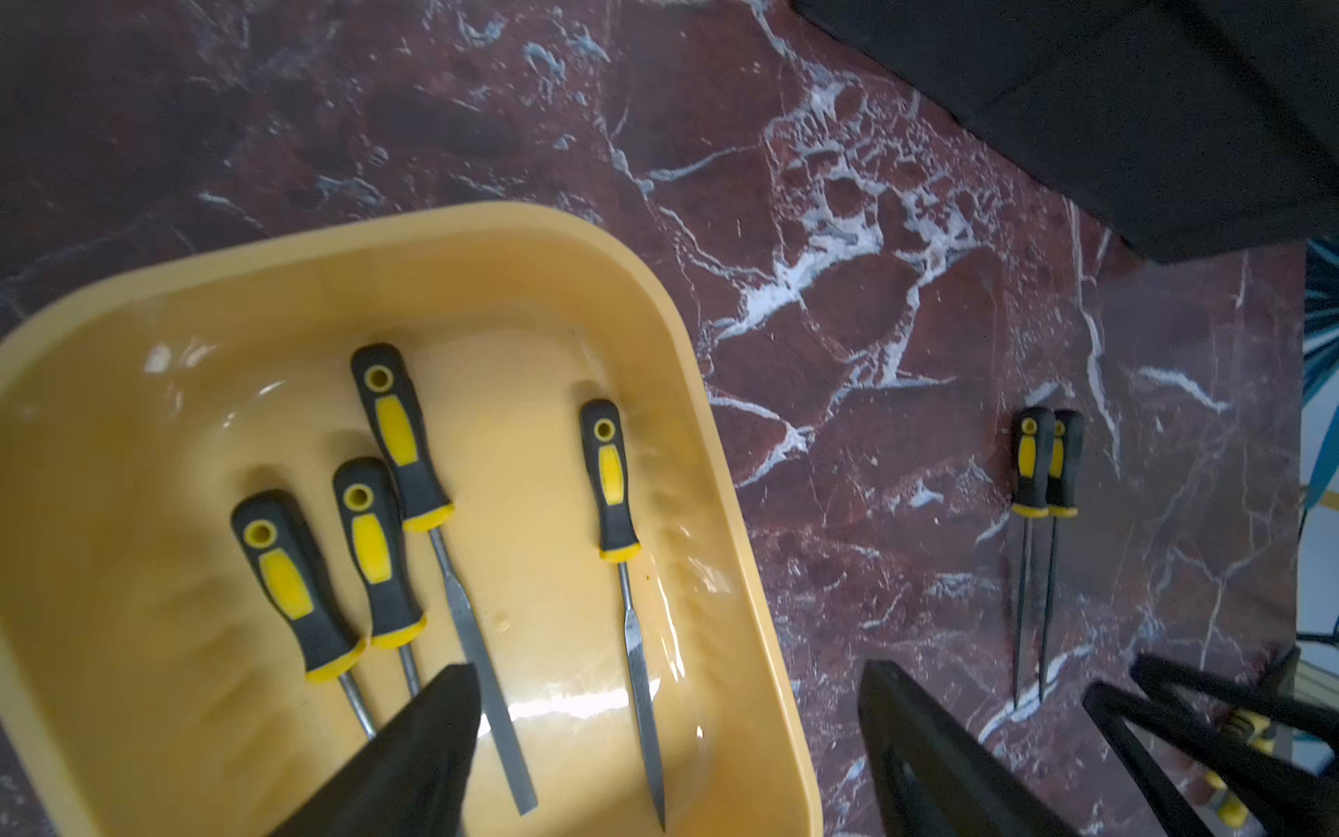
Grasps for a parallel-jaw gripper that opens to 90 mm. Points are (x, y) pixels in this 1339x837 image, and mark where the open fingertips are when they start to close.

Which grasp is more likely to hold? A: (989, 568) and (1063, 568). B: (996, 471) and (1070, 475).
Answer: B

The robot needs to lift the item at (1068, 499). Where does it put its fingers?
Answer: [[1024, 394], [1025, 525]]

